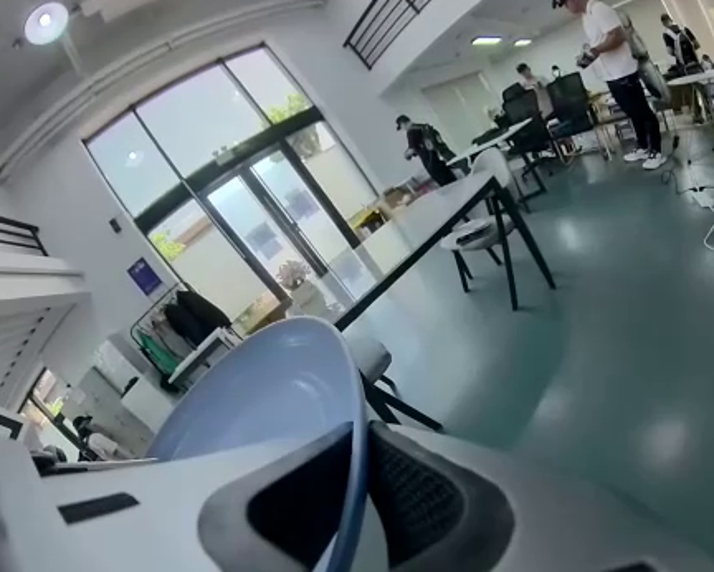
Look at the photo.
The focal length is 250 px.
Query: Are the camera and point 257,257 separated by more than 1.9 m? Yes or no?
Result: yes
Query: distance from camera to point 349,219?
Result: 431.7 cm
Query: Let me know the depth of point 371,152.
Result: 417.2 cm
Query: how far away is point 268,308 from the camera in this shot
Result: 369.2 cm
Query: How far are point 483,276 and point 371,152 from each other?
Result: 346.1 cm
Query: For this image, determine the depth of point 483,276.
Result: 167.5 cm
